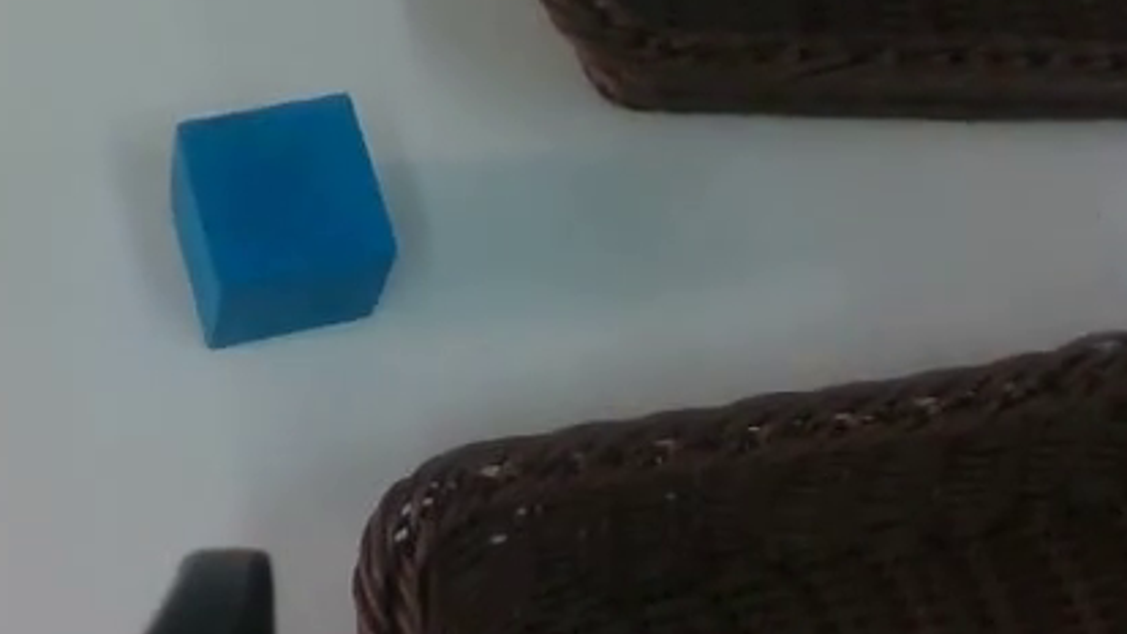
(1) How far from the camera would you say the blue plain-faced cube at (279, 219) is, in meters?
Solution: around 0.438m
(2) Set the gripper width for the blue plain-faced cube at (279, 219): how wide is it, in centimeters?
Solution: around 5.8cm
